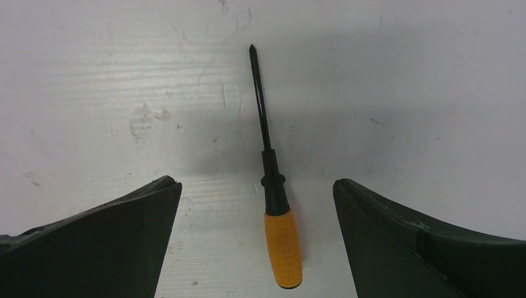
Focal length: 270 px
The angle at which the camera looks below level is 75°.
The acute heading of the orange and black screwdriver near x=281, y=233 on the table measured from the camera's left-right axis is 83°.
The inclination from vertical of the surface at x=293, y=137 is 90°.
